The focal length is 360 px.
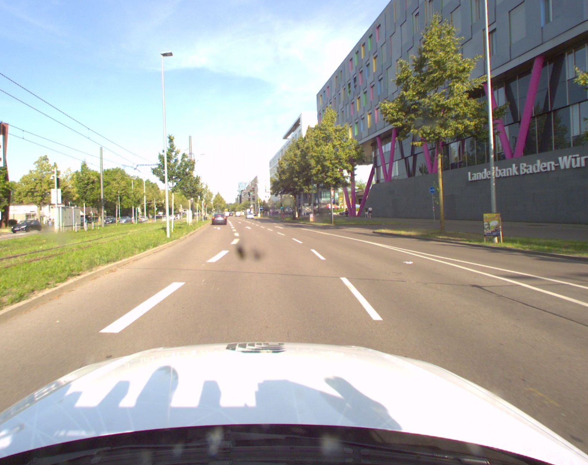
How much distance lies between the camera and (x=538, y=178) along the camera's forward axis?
27515 mm

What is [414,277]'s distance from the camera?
7933 mm

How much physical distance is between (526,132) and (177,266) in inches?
1150

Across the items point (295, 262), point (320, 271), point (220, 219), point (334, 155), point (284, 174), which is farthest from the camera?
point (284, 174)

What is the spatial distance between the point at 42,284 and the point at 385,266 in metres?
7.58

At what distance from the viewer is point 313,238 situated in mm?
19099

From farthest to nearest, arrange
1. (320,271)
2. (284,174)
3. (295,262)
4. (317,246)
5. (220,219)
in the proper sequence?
(284,174) > (220,219) > (317,246) > (295,262) > (320,271)

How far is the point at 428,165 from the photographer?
40.8 m

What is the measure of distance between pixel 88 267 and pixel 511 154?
104 feet

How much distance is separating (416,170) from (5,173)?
60.7 m

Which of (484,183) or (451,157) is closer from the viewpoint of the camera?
(484,183)

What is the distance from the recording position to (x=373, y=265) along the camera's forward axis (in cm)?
953

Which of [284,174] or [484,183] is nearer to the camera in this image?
[484,183]

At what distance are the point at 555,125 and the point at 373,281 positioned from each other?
27462mm

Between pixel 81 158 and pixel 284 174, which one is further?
pixel 284 174

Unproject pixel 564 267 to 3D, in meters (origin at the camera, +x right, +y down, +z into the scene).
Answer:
(6.36, 0.79, 9.47)

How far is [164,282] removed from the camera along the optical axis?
23.6ft

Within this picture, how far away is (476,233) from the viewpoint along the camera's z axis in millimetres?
20233

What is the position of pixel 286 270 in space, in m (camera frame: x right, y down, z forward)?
(-0.23, 0.89, 8.71)

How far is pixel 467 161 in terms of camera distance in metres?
36.9

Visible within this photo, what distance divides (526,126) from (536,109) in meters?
1.59

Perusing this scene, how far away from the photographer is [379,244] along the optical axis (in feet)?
51.4

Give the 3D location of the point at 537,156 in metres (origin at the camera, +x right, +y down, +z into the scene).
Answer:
(17.11, -5.41, 27.43)
